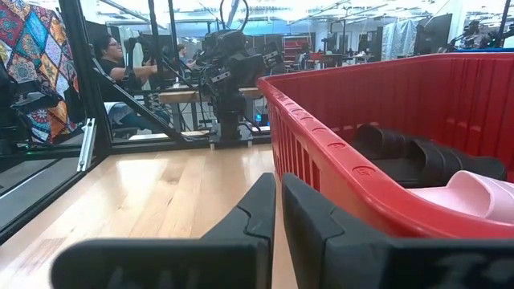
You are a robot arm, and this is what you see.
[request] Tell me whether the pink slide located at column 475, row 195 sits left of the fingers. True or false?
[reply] false
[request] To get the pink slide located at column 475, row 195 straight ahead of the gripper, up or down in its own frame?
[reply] down
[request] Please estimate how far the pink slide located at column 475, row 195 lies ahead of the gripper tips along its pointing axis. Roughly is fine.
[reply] 0.19 m
